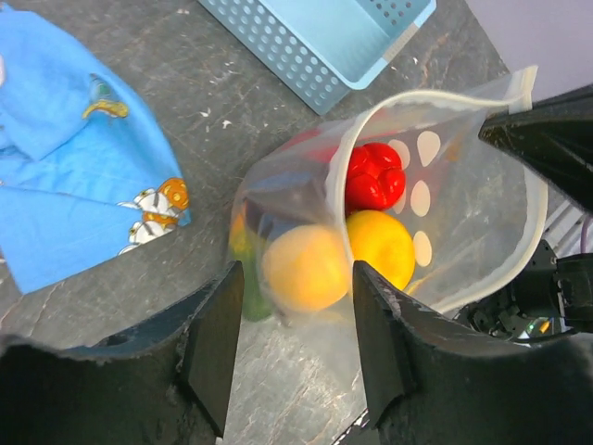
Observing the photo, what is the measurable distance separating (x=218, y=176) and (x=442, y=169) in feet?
0.75

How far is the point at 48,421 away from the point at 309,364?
1.209 feet

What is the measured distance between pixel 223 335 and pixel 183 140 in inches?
12.55

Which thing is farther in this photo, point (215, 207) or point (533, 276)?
point (533, 276)

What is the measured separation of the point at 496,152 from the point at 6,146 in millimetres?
388

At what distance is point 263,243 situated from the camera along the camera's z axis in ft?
0.88

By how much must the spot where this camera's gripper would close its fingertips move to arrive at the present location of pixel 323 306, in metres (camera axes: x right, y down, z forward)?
(0.017, 0.039, 0.099)

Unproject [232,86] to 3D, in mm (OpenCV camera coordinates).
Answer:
(-81, -156, 417)

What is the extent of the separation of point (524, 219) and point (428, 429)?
20.7cm

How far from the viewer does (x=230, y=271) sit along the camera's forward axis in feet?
0.43

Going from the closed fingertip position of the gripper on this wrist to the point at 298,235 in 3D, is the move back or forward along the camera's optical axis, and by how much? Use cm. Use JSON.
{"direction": "forward", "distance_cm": 9.4}

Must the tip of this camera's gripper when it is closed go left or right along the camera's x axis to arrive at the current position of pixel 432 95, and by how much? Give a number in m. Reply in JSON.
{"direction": "right", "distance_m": 0.064}

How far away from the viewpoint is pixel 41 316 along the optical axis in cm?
30.6

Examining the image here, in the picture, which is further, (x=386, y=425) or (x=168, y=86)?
(x=168, y=86)

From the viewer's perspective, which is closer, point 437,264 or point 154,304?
point 437,264

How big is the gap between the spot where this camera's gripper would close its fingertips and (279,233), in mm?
106

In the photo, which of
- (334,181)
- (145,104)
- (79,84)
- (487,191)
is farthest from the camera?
(145,104)

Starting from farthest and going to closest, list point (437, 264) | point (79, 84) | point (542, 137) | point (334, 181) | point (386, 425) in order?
point (79, 84) > point (437, 264) > point (542, 137) > point (334, 181) > point (386, 425)

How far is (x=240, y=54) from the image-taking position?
1.411 ft

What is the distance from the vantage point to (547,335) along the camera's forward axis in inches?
20.25

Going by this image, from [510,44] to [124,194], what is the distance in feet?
2.17

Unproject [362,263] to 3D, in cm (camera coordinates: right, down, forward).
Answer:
(2.3, 1.6, 14.0)

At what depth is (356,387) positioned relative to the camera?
0.40 metres

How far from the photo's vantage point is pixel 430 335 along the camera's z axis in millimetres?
76

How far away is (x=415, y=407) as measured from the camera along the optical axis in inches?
2.66

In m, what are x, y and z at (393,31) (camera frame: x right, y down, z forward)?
(0.130, -0.272, 0.511)

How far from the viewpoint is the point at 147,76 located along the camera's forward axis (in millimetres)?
383
